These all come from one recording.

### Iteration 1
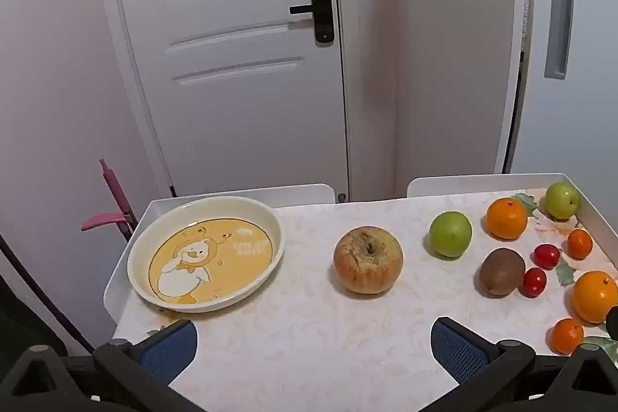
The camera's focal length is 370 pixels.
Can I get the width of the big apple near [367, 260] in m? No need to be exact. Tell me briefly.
The big apple near [367, 260] is approximately 0.07 metres in width.

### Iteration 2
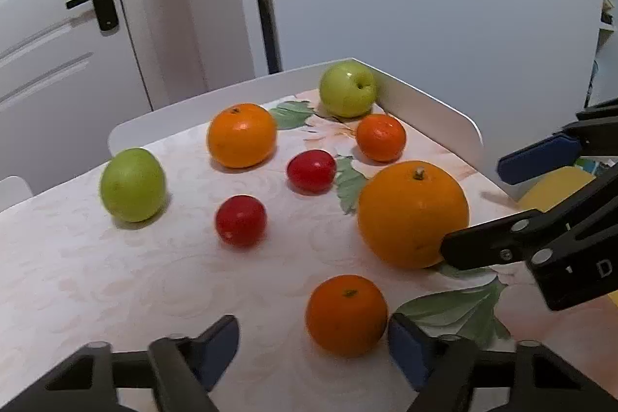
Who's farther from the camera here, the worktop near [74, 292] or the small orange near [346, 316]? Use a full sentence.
Between the small orange near [346, 316] and the worktop near [74, 292], the one that lies farther from the camera is the worktop.
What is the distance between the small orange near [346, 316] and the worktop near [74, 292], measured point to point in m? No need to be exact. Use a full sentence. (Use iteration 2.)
From the small orange near [346, 316] to the worktop near [74, 292] it is 0.18 metres.
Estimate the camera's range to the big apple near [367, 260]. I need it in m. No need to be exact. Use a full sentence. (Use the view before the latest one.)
The big apple near [367, 260] has a depth from the camera of 0.36 metres.
